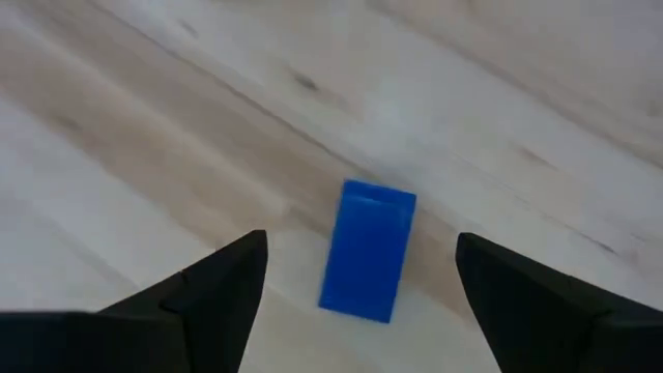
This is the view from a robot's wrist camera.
<question>Camera-to-blue rectangular block range? Roughly is fine.</question>
<answer>16 cm</answer>
<question>How long would the blue rectangular block be if I held it up to a ruler? Roughly is fine.</question>
<answer>6 cm</answer>
<question>Does the blue rectangular block fit in 7.1 cm of space side to side?</question>
<answer>Yes</answer>
